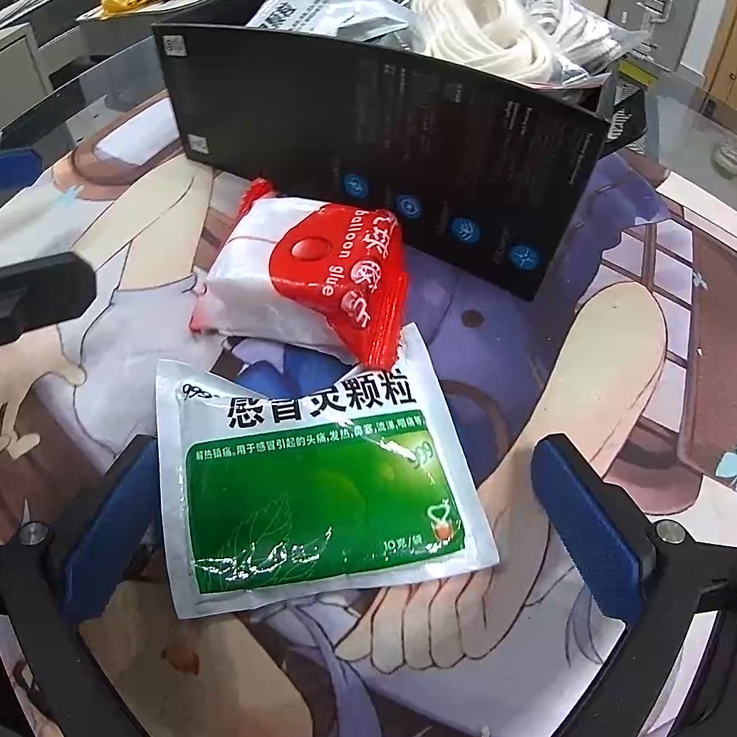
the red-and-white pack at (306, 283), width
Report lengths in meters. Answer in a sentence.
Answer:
The red-and-white pack at (306, 283) measures 0.059m across.
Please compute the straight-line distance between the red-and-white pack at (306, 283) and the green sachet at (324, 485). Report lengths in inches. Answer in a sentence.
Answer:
The distance of the red-and-white pack at (306, 283) from the green sachet at (324, 485) is about 2.1in.
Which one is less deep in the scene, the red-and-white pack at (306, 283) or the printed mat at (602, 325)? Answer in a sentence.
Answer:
Of the red-and-white pack at (306, 283) and the printed mat at (602, 325), the lower depth value goes to the red-and-white pack.
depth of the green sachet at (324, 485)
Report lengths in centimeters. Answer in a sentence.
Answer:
The depth of the green sachet at (324, 485) is 10.4cm.
